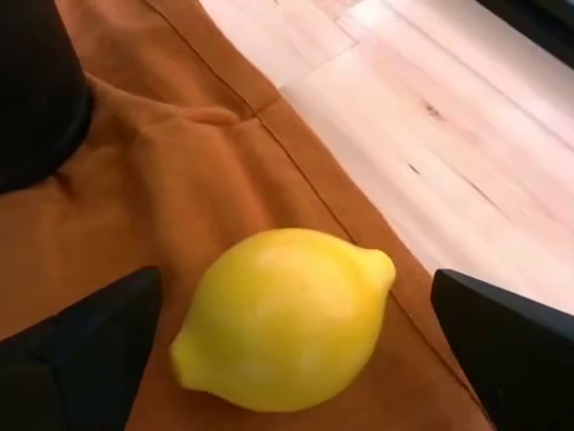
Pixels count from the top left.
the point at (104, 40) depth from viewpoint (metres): 0.154
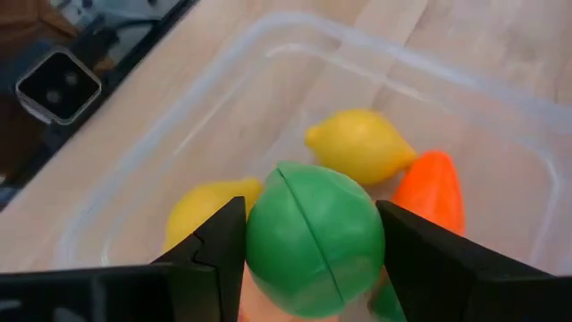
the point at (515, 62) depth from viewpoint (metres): 0.208
